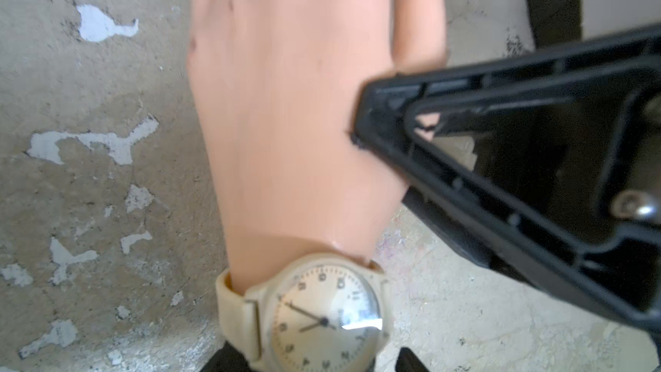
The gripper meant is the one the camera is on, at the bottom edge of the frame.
1. How far is it from the fingertips to the watch @ (308,326) (cm)? Roughly is fine.
3
